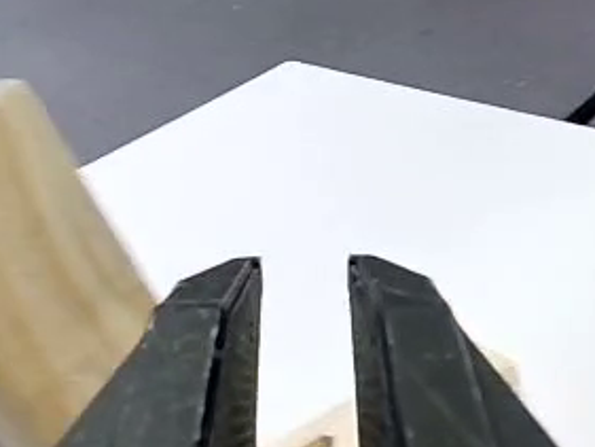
> For this photo, is the spot at (189, 405) or the spot at (231, 287) closer to the camera?
The spot at (189, 405)
> For this photo, is the spot at (397, 354) or the spot at (566, 132) closer to the camera?
The spot at (397, 354)
> For this photo, is the spot at (214, 388) or the spot at (449, 210) closer to the camera?
The spot at (214, 388)
> Report the depth value at the spot at (166, 335). Give it in cm.
7.5 cm
> Please give distance of the spot at (566, 132) from the spot at (397, 354). Give it in cm.
45.7 cm
> I'm wondering how far the spot at (189, 405) is from the spot at (231, 287). Give it in cm.
2.5 cm
